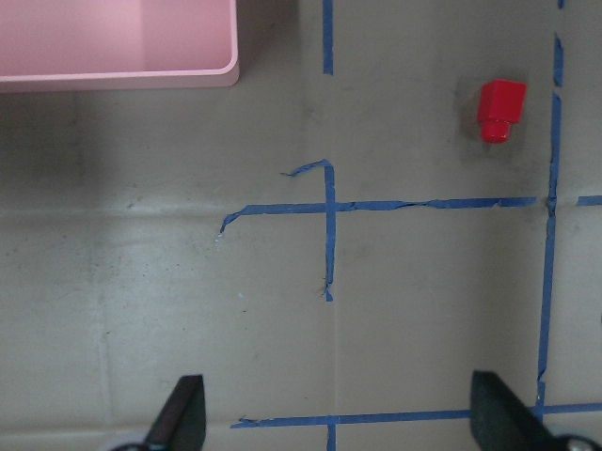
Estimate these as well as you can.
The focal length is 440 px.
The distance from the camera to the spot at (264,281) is 47 cm.
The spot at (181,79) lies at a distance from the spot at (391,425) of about 43 cm.
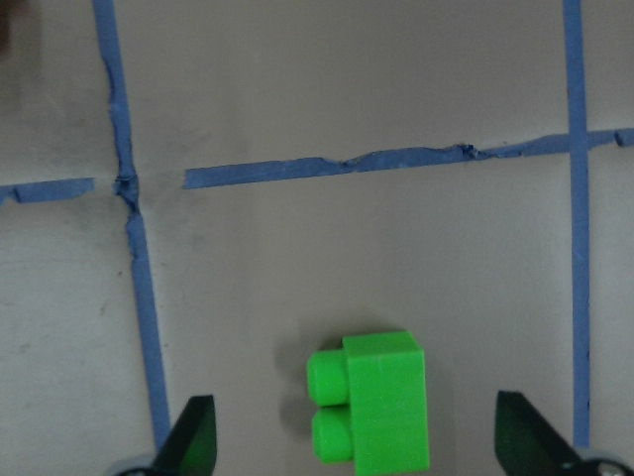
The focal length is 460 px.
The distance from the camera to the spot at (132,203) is 24 cm.
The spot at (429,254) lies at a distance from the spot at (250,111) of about 12 cm.
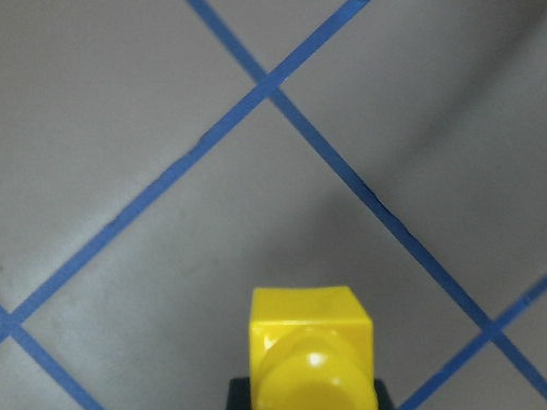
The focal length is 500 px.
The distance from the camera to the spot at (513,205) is 35 cm.
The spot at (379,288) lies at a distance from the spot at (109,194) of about 20 cm.
